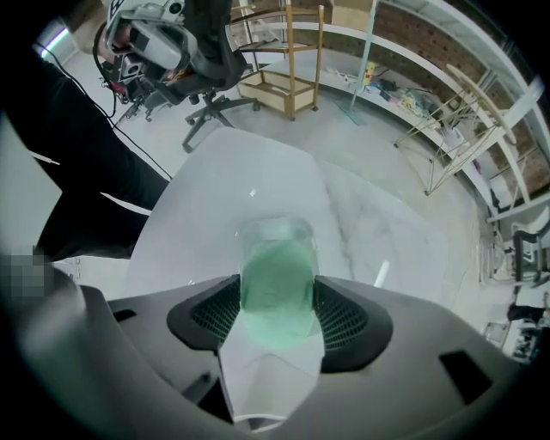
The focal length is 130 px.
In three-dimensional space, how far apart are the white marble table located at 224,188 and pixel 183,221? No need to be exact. 8 cm
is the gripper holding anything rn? Yes, a translucent pale green object is between its two fingers.
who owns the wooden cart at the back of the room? Can't tell from the photo
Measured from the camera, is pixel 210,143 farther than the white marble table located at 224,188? yes
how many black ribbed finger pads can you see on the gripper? Two
